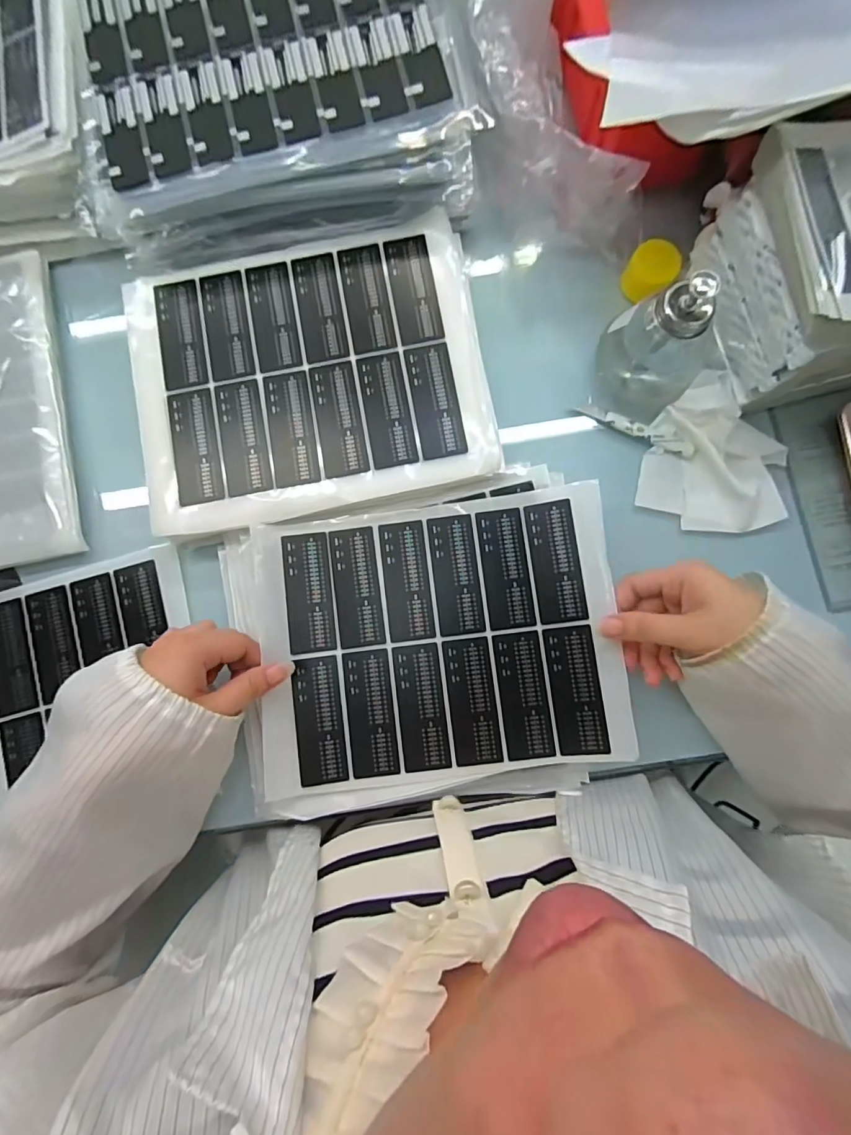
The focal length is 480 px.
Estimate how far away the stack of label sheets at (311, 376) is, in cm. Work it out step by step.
Edge pixels: (137, 417), (478, 342)
Real span ≈ 28.3 cm
Span in the image = √((478 - 137)² + (417 - 342)²) = 349 px
Depth = focal length · real span / span in the image = 480 · 28.3 / 349 = 38.9 cm
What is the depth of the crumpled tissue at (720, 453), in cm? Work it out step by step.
Edge pixels: (710, 371), (710, 533)
Real span ≈ 13.0 cm
Span in the image = 533 - 371 = 162 px
Depth = focal length · real span / span in the image = 480 · 13.0 / 162 = 38.5 cm
